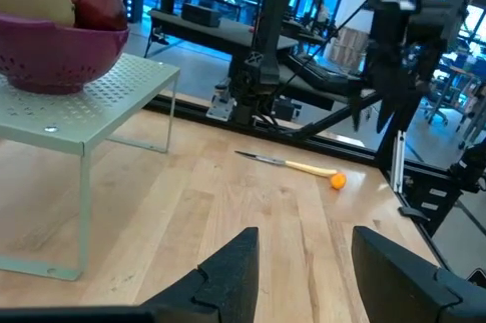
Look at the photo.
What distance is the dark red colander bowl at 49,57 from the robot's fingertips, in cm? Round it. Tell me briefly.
The dark red colander bowl at 49,57 is located 28 cm from the end effector's fingertips.
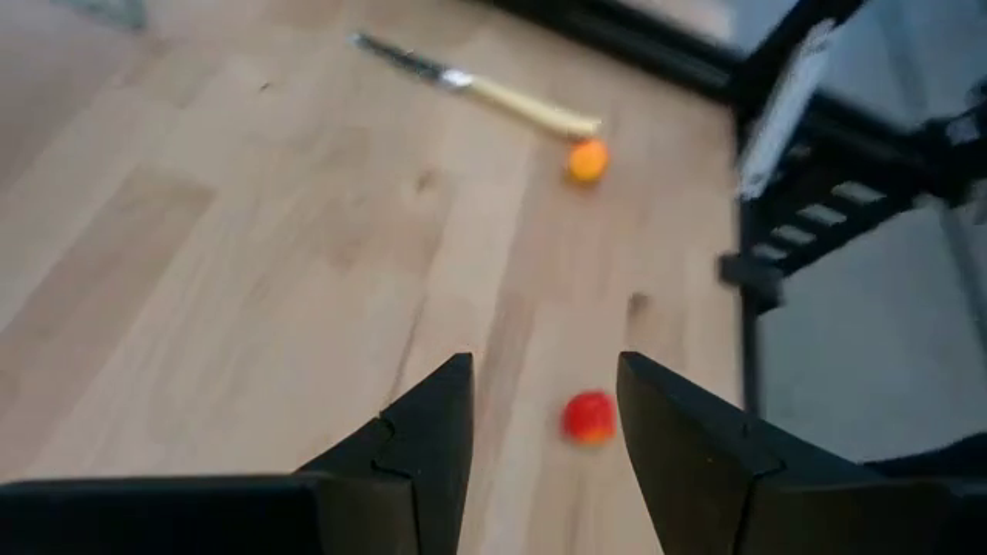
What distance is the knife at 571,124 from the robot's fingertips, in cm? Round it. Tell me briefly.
The knife at 571,124 is located 34 cm from the end effector's fingertips.
